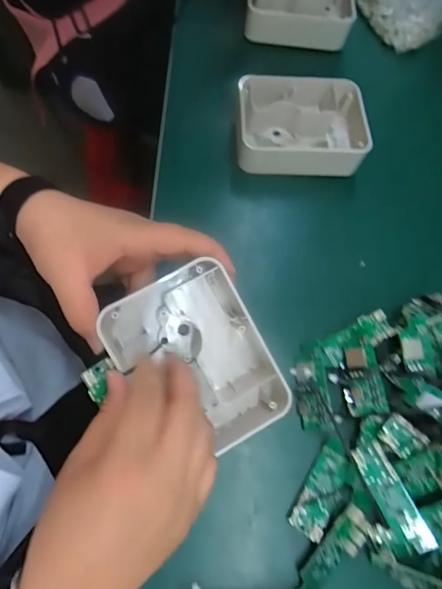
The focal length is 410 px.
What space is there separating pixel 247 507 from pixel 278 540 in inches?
1.21

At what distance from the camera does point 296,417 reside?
0.34m

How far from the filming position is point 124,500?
0.21 metres

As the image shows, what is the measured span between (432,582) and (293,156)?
0.34 m

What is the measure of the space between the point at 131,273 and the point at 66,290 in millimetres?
58

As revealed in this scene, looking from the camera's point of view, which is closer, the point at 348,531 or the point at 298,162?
the point at 348,531

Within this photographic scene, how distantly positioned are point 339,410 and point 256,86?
0.33m

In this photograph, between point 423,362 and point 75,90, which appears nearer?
point 423,362

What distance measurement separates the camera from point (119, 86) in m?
0.66

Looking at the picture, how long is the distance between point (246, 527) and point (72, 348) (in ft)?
0.75

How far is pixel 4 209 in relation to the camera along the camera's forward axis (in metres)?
0.28

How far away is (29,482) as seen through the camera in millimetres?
310

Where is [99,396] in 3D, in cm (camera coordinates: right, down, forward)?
(-8.3, 6.8, 27.8)

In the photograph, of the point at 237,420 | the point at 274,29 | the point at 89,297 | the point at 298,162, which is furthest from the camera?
the point at 274,29

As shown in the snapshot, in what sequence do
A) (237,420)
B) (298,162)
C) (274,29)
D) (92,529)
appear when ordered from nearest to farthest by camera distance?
(92,529), (237,420), (298,162), (274,29)

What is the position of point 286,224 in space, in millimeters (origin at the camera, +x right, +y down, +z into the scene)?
(66, -72, 414)

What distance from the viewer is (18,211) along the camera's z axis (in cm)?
28.5

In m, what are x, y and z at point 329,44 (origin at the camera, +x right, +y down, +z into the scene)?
(0.130, -0.301, 0.475)

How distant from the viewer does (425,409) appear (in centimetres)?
31.7

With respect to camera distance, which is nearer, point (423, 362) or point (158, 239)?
point (158, 239)

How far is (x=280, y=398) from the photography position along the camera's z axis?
30.3cm

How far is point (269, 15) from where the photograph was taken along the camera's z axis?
45.0 centimetres

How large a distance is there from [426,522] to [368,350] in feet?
0.40
